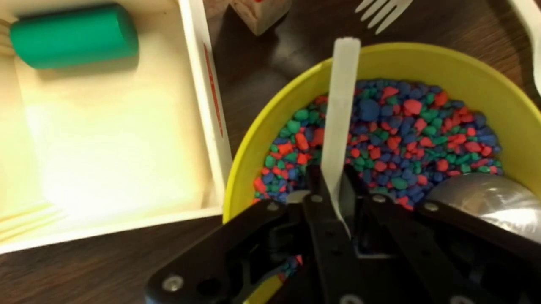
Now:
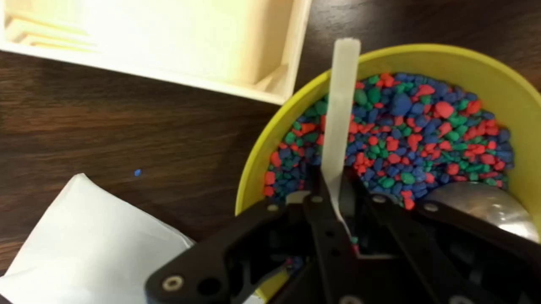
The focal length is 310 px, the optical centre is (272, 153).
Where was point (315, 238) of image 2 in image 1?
on the gripper
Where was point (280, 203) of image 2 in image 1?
on the gripper
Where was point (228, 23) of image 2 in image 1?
[162, 148]
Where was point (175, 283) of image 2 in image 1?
on the gripper
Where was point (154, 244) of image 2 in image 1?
out of view
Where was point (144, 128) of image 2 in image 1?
[115, 265]
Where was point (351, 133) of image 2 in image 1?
hidden
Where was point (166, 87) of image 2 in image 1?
hidden
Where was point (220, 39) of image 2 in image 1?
[159, 163]
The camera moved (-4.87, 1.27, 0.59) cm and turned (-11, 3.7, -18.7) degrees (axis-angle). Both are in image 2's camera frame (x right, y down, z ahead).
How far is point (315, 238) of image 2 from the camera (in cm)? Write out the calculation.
In image 1: it moves with the camera, so can't triangulate
Depth by eye: about 9.5 cm
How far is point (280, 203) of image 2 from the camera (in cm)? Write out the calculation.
In image 1: it moves with the camera, so can't triangulate
Depth by eye: about 12.2 cm
